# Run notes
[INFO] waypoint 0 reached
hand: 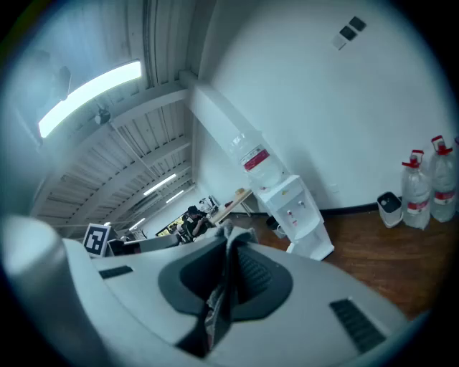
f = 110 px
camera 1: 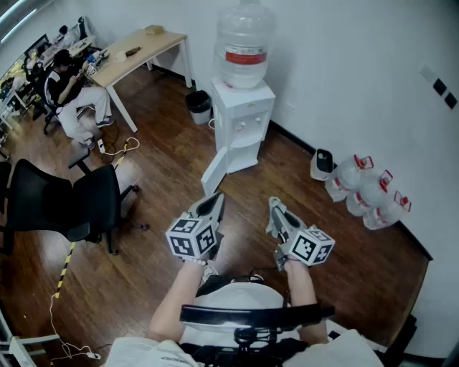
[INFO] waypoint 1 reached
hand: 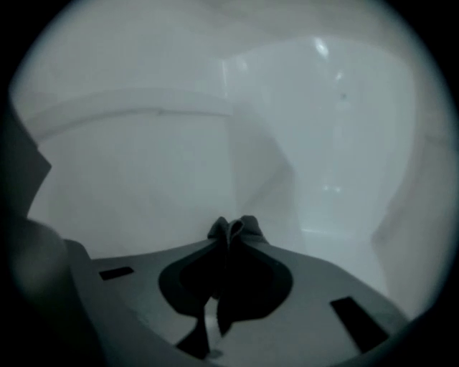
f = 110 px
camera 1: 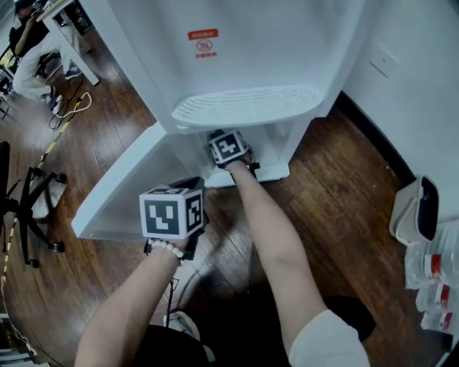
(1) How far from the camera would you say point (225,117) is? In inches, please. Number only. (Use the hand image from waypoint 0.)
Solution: 45.4
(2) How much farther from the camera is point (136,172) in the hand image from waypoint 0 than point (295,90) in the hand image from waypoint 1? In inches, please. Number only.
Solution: 84.3
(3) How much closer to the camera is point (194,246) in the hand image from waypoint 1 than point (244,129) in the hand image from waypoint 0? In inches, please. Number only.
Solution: 42.8
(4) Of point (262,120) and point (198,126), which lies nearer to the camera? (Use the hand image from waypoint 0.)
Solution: point (262,120)
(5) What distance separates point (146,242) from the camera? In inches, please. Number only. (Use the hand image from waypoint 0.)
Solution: 5.8
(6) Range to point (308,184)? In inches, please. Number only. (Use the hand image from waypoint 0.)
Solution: 43.1
